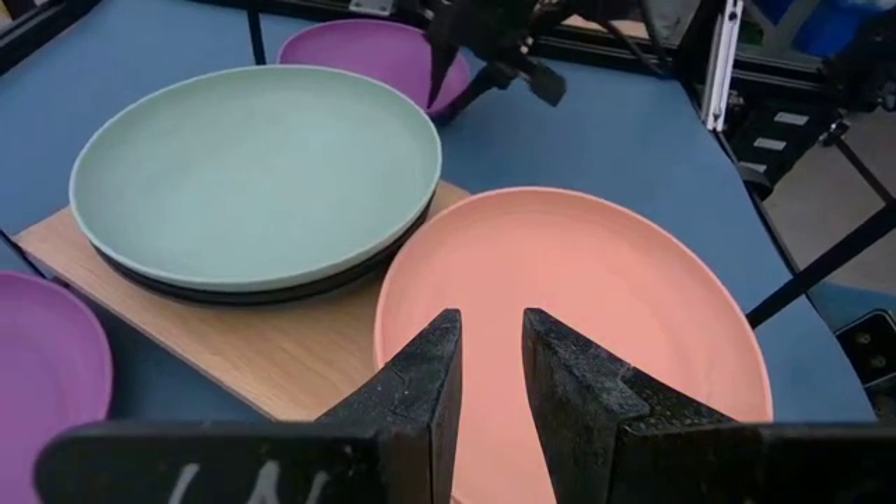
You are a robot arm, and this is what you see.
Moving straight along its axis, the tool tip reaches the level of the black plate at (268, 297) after 89mm.
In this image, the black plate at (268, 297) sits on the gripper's left.
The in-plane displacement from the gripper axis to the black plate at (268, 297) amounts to 93mm left and 32mm down.
